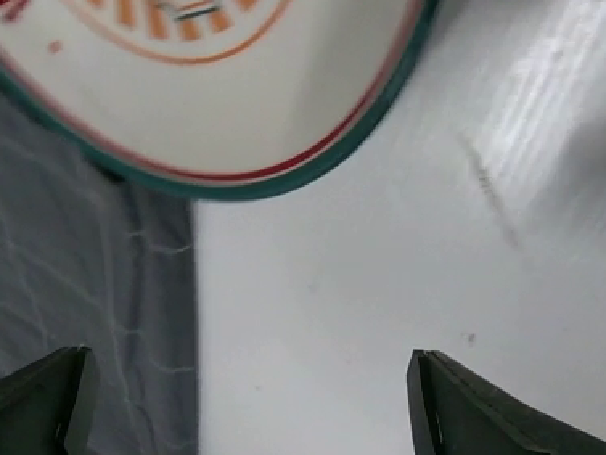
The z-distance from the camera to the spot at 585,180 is 0.155 m.
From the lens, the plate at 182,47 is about 0.195 m away.
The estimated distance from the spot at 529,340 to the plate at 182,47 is 0.139 m.
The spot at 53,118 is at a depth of 0.227 m.
